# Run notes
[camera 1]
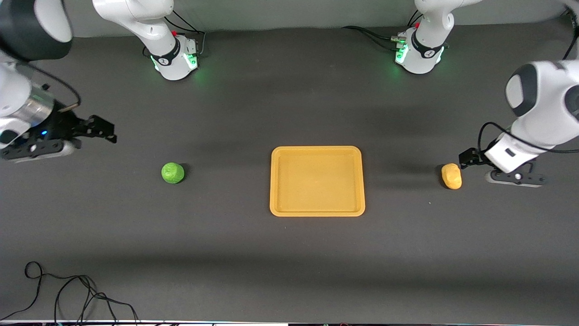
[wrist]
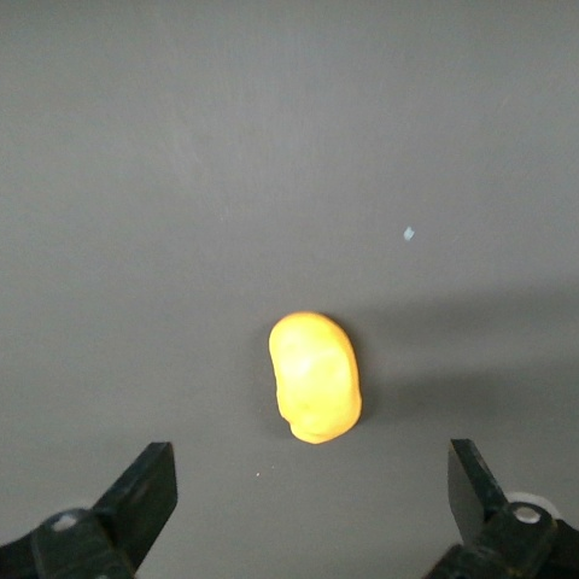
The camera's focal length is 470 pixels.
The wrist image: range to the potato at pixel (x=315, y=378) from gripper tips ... 14.2 cm
